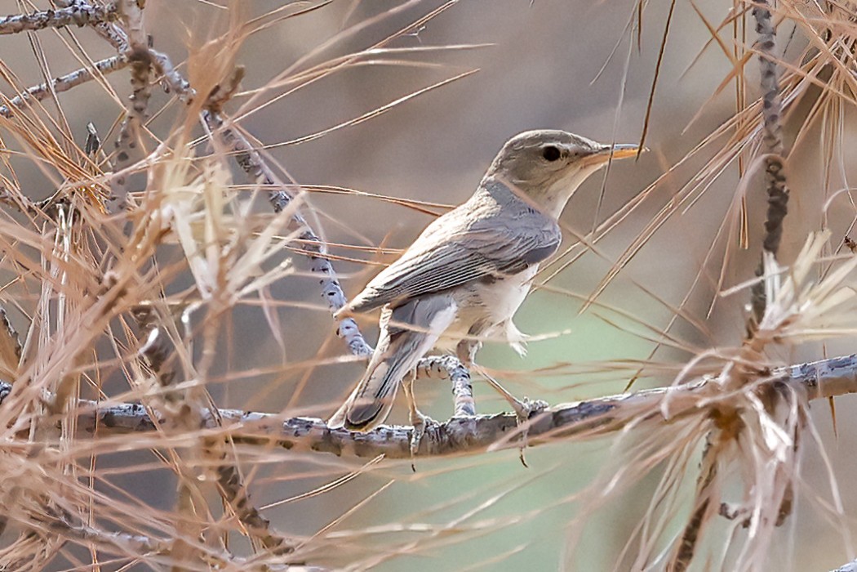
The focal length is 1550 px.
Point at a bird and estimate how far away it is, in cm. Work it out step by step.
Pixel: (472, 265)
Edge pixels: (332, 428), (582, 137)
Apparent size = √((582 − 332)² + (428 − 137)²) = 384 px
Actual size ≈ 11.8 cm
Depth = focal length × actual size ÷ apparent size = 1550 × 11.8 ÷ 384 = 47.6 cm
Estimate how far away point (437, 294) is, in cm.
47.1
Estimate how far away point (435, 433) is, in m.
0.397
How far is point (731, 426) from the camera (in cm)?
30.5
